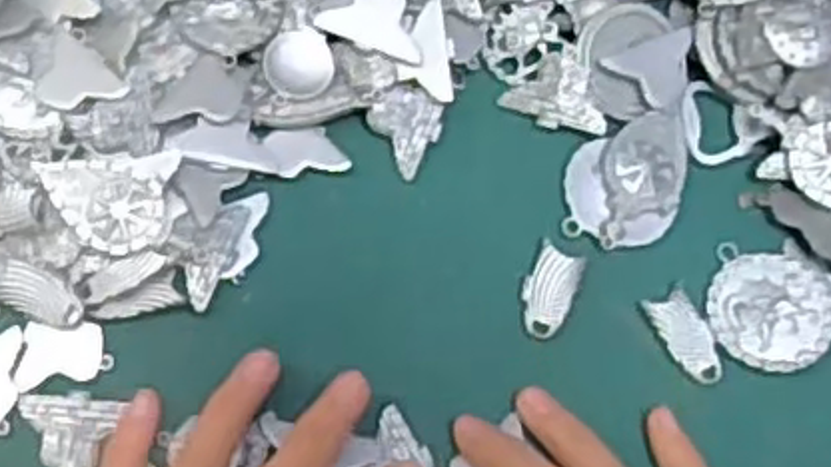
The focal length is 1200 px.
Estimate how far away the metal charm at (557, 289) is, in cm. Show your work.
Endpoints: (567, 253), (528, 336)
Physical span: about 2.9 cm
Apparent span = sqrt((567 - 528)^2 + (336 - 253)^2) = 92 px
Distance from the camera = focal length * physical span / apparent span = 1200 * 2.9 / 92 = 37.8 cm
